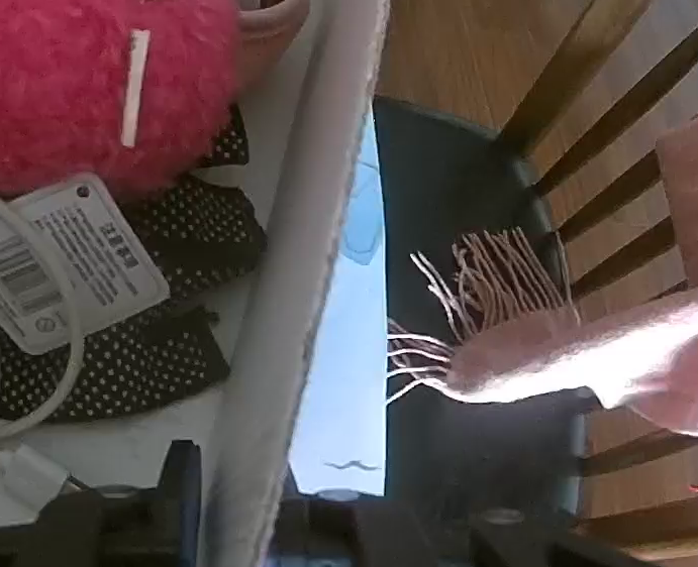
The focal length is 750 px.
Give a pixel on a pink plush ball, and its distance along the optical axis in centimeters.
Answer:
(54, 60), 14.0 centimeters

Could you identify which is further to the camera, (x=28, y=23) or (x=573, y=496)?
(x=573, y=496)

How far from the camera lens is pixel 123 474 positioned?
0.195m

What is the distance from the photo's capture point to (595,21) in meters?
0.577

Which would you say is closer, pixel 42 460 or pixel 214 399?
pixel 42 460

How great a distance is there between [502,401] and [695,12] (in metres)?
1.517

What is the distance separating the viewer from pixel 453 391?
1.837ft

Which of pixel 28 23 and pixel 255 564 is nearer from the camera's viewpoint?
pixel 255 564

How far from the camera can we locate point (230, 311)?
218mm

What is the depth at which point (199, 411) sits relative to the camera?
20.9cm

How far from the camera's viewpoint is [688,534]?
1.531ft

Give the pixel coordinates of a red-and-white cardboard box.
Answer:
(344, 79)

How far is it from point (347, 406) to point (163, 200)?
0.275 feet

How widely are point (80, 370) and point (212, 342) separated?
39 mm

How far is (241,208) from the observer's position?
220 mm

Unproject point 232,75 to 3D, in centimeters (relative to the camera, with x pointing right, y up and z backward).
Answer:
(-2.8, 5.1, -17.8)

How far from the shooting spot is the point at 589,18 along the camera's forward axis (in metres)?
0.579

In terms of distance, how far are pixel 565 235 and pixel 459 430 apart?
20.9cm

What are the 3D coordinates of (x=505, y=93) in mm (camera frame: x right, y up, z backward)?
(290, 342, -1319)
